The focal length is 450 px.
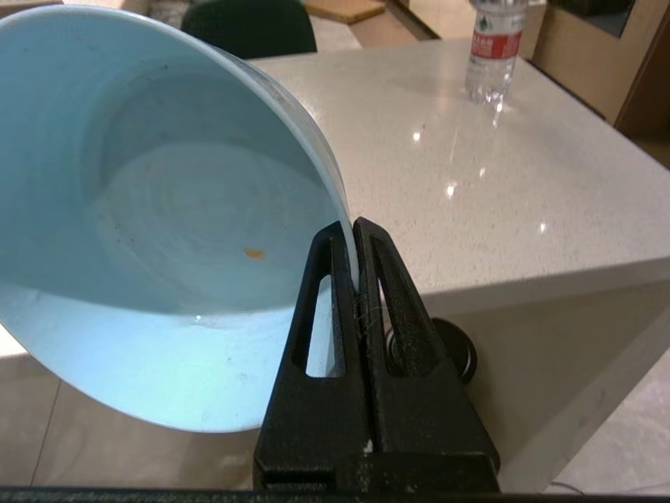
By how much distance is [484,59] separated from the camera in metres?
0.634

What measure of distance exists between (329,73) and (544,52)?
232.1 cm

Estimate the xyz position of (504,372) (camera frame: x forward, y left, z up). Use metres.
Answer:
(0.910, -0.340, -0.244)

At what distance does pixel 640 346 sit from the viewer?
1.881 feet

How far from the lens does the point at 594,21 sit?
2.255 meters

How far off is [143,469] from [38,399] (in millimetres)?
418

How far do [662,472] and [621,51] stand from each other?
184.0cm

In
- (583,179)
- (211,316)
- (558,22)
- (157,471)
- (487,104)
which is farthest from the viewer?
(558,22)

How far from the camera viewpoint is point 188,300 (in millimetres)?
188

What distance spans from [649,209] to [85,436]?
4.401ft

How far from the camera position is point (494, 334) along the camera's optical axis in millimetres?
927

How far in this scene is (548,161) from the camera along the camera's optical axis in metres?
0.557

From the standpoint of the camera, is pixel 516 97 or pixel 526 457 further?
pixel 526 457

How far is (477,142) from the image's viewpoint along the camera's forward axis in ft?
1.933

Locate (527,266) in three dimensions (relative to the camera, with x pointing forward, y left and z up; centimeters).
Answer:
(42.8, -18.1, -1.4)

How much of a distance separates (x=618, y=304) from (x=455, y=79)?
1.355 feet

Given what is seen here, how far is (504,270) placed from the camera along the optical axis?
0.423 metres

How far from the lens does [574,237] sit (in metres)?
0.457

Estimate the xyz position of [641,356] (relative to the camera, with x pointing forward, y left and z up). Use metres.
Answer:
(0.586, -0.393, -0.135)

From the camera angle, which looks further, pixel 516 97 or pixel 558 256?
pixel 516 97

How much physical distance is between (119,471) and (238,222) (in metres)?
1.211

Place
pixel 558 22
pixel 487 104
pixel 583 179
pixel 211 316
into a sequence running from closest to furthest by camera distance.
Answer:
pixel 211 316, pixel 583 179, pixel 487 104, pixel 558 22
